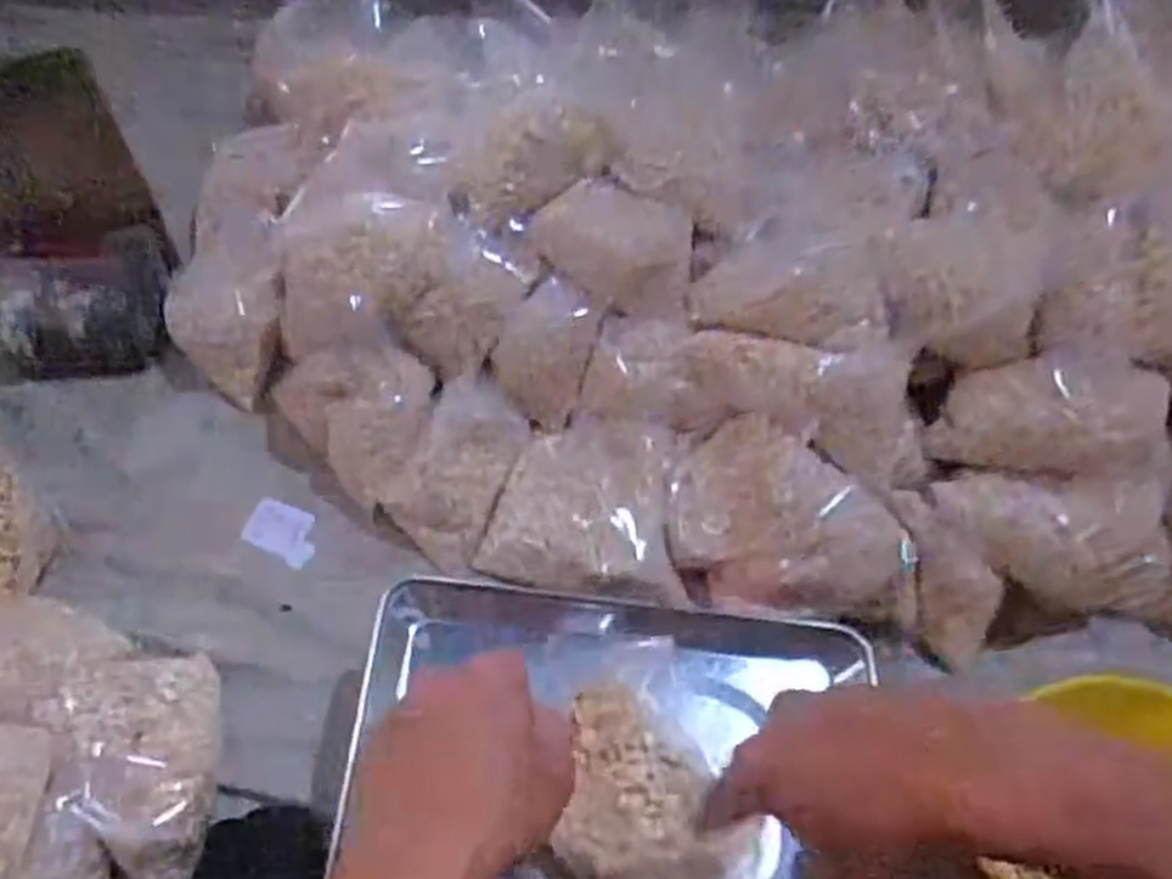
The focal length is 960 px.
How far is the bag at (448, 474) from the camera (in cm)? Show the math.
Opposite edges: (495, 389), (417, 546)
Physical size ≈ 14.6 cm
Apparent size = √((495 - 417)² + (546 - 389)²) = 175 px
Distance = focal length × physical size / apparent size = 960 × 14.6 / 175 = 80.1 cm
